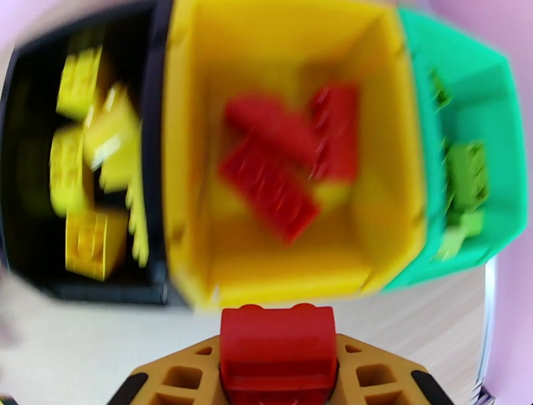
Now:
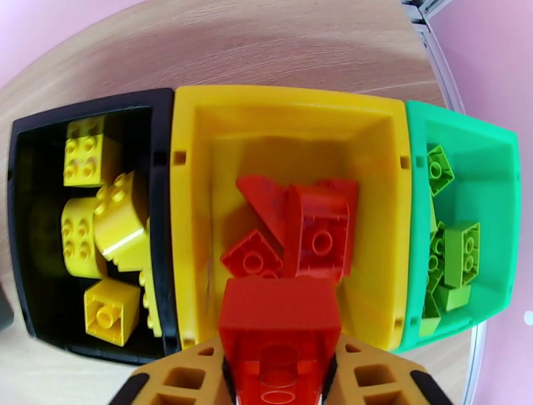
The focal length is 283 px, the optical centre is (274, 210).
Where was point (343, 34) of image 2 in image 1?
out of view
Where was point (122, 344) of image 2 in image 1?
[103, 278]
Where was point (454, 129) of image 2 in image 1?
[444, 39]
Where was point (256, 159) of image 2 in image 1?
[253, 75]
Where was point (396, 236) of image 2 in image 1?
[404, 121]
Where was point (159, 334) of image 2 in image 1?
[145, 259]
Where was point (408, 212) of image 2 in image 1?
[412, 98]
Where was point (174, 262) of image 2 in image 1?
[167, 137]
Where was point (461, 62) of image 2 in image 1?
[447, 12]
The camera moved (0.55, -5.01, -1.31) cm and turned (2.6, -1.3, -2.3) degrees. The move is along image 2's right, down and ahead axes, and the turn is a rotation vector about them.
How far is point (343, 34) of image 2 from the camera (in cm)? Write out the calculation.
Same point in image 1: out of view, so can't triangulate
Depth by eye ≈ 20.5 cm
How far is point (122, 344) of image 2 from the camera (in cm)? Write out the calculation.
Same point in image 1: (103, 278)
Lens distortion: too large to triangulate
Depth by eye ≈ 15.3 cm
